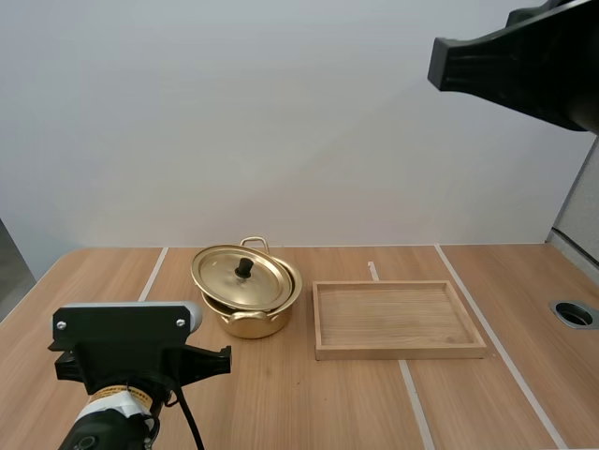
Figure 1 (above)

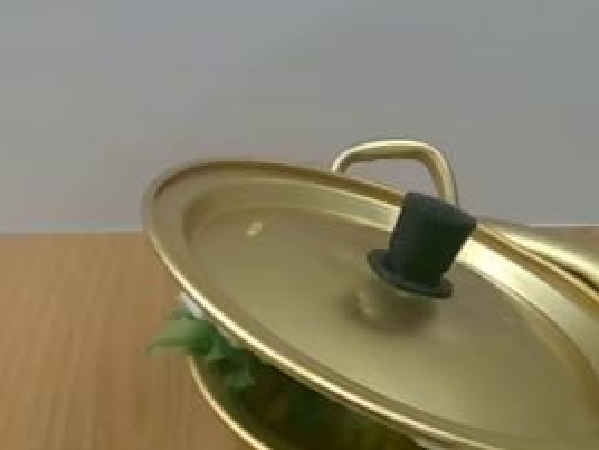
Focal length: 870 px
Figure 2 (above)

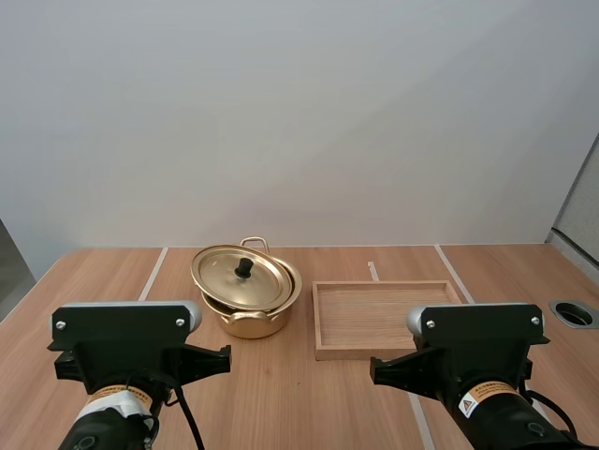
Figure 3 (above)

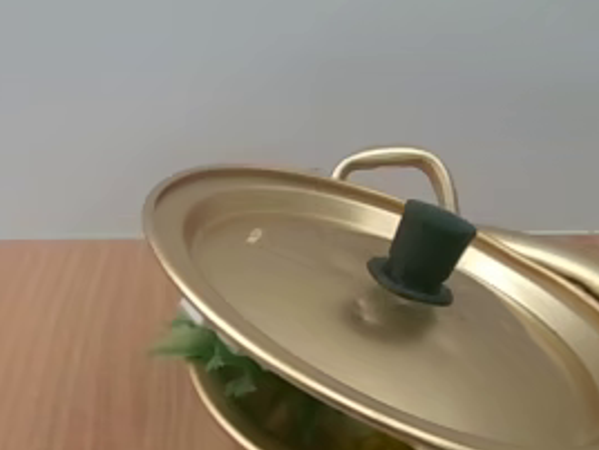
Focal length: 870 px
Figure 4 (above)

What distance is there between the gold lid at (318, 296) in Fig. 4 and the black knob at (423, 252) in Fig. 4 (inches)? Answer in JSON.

{"result_in": 1.3}

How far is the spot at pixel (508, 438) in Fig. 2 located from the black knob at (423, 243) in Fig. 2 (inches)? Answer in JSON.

{"result_in": 2.7}

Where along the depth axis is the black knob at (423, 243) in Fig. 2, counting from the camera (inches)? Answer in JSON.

{"result_in": 10.3}

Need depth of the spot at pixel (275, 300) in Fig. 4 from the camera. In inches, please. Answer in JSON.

{"result_in": 9.5}

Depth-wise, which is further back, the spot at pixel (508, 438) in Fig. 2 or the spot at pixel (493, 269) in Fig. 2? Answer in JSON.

{"result": "spot at pixel (493, 269) in Fig. 2"}

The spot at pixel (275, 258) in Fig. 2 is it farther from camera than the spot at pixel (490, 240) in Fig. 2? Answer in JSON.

{"result": false}

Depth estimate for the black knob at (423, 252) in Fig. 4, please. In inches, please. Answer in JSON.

{"result_in": 10.3}

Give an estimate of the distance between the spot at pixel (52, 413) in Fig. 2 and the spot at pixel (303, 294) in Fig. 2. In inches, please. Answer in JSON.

{"result_in": 5.9}

